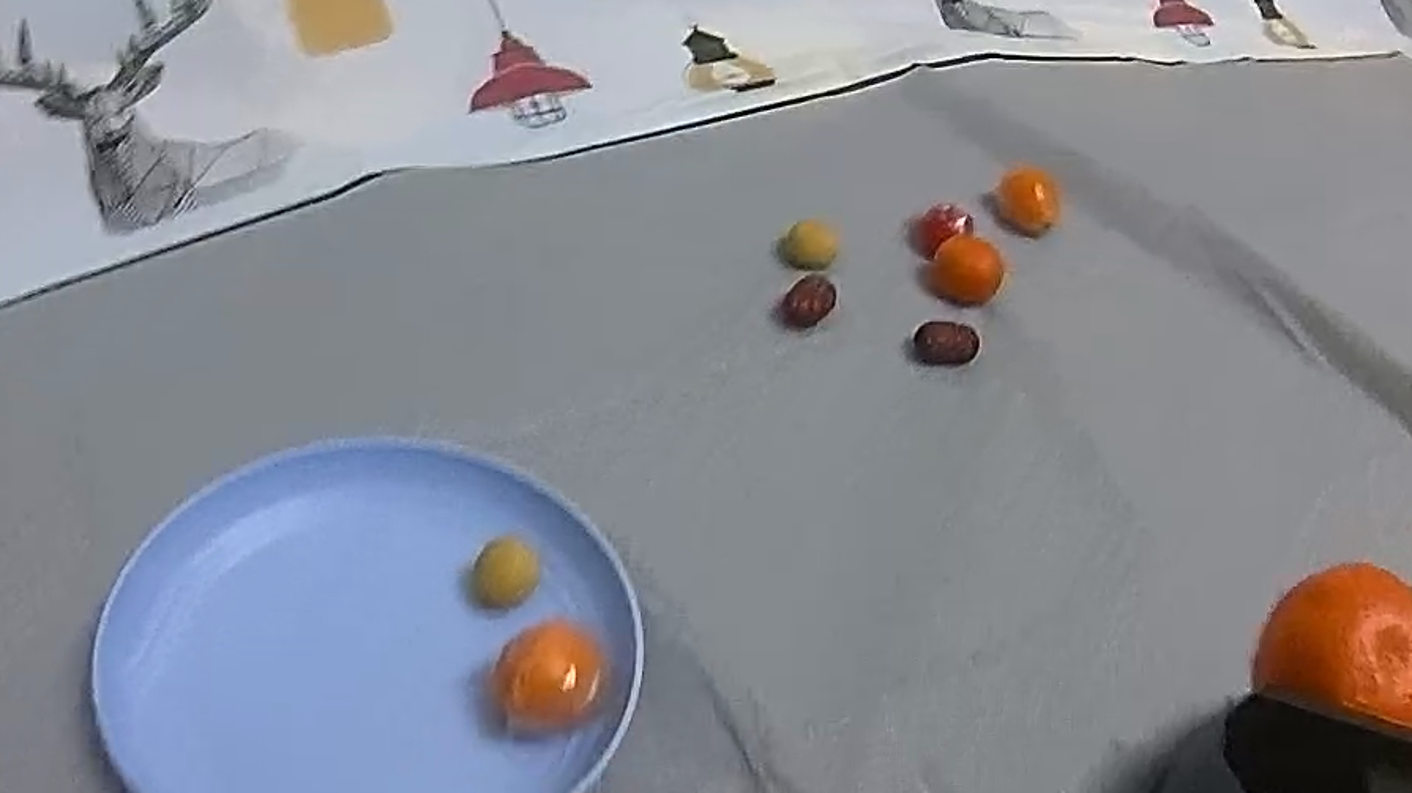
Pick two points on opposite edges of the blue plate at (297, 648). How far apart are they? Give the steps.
Actual size ≈ 20.0 cm
Opposite edges: (104, 745), (622, 568)
Apparent size = √((622 − 104)² + (745 − 568)²) = 547 px
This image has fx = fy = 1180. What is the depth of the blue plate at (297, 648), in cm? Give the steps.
Depth = focal length × actual size / apparent size = 1180 × 20.0 / 547 = 43.1 cm
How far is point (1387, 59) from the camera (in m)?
0.844
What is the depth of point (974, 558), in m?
0.470
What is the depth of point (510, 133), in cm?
67.1
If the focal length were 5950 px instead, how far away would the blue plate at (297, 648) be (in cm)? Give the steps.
Depth = focal length × actual size / apparent size = 5950 × 20.0 / 547 = 217.6 cm
